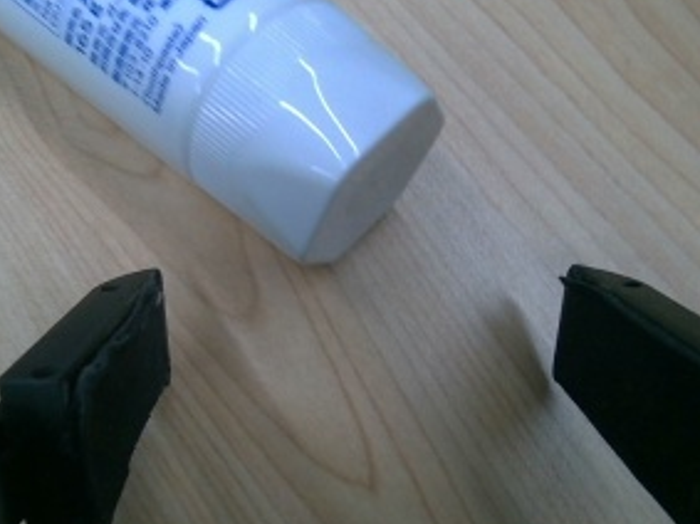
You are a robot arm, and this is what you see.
estimated depth of the surface at (258, 379) (inches) = 4.2
measured distance the surface at (424, 117) to the surface at (629, 238) (inches) = 2.5
viewer distance to the surface at (347, 322) (inches) = 4.4
the surface at (406, 379) or the surface at (424, 117) farther away = surface at (406, 379)
the surface at (629, 238) camera depth (inches) = 4.7
camera-nearest of the surface at (28, 337) and the surface at (243, 70) = surface at (243, 70)
the surface at (28, 337) → the surface at (243, 70) length (inches) = 2.8
